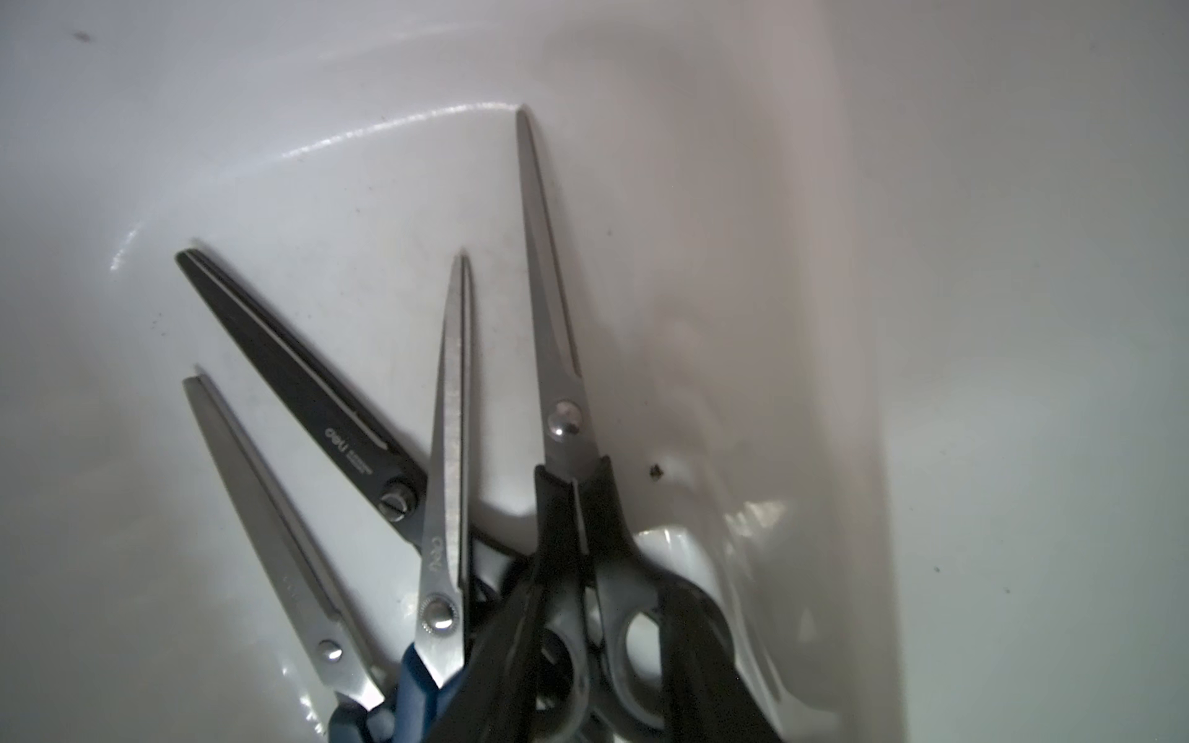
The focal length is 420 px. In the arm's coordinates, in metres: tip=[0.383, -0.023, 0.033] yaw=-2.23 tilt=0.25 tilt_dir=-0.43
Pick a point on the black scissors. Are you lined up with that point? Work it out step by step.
Black scissors: at (551, 682)
Spot straight below the gripper: (593, 606)
Error right in the image: about -0.009 m
Error up in the image: about -0.017 m
Image right, in the arm's axes = (cos(yaw), sin(yaw)) = (cos(-2.23), sin(-2.23)) = (-0.612, -0.790)
Image up, in the arm's axes = (-sin(yaw), cos(yaw)) = (0.790, -0.612)
Move = error right * image right + error up * image up = -0.009 * (-0.612, -0.790) + (-0.017) * (0.790, -0.612) = (-0.008, 0.018) m
Target = tip + move = (0.383, -0.023) + (-0.008, 0.018) = (0.375, -0.005) m
Length of the move = sqrt((-0.008)^2 + 0.018^2) = 0.01970 m
Lined up (within 0.02 m)? 0.01970 < 0.02, so yes
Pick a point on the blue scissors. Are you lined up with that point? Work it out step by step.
Blue scissors: at (373, 716)
Spot straight below the gripper: (593, 606)
Error right in the image: about -0.061 m
Error up in the image: about -0.042 m
Image right, in the arm's axes = (cos(yaw), sin(yaw)) = (cos(-2.23), sin(-2.23)) = (-0.612, -0.790)
Image up, in the arm's axes = (-sin(yaw), cos(yaw)) = (0.790, -0.612)
Move = error right * image right + error up * image up = -0.061 * (-0.612, -0.790) + (-0.042) * (0.790, -0.612) = (0.004, 0.074) m
Target = tip + move = (0.383, -0.023) + (0.004, 0.074) = (0.387, 0.051) m
Length of the move = sqrt(0.004^2 + 0.074^2) = 0.074 m
Lined up (within 0.02 m)? 0.074 >= 0.02, so no
